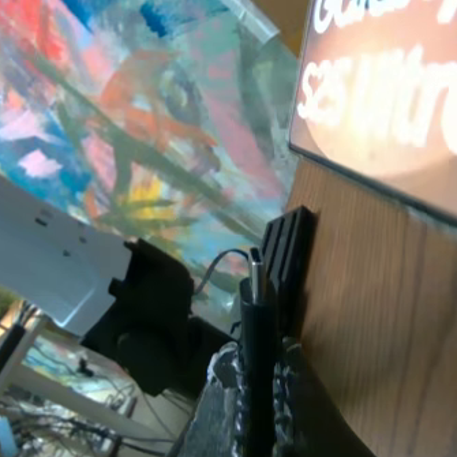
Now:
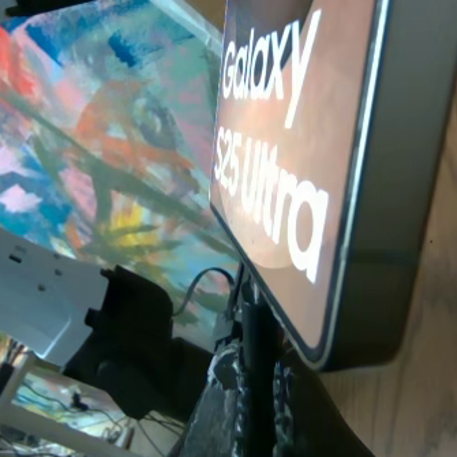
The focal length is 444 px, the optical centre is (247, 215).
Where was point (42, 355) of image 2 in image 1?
[62, 323]
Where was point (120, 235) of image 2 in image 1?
[138, 208]
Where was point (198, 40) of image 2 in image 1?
[232, 13]
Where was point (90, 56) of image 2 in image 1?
[121, 23]
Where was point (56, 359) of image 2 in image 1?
[76, 328]
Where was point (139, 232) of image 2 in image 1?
[157, 206]
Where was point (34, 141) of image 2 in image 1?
[58, 107]
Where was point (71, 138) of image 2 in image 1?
[95, 106]
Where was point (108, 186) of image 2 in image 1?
[129, 157]
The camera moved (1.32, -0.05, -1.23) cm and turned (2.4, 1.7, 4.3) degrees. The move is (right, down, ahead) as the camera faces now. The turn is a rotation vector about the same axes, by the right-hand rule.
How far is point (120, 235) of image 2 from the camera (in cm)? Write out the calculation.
In image 1: (138, 208)
Lens distortion: small
With the camera's turn undone = (138, 208) rotated by (-2.4, -1.7, -4.3) degrees = (124, 235)
Shift in x = 124 - 120 = 4 px, too small to triangulate
Depth ~ 126.7 cm
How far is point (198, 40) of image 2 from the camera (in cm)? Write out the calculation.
In image 1: (232, 13)
Lens distortion: small
With the camera's turn undone = (232, 13) rotated by (-2.4, -1.7, -4.3) degrees = (205, 37)
Shift in x = 205 - 198 = 7 px, too small to triangulate
Depth ~ 77.9 cm
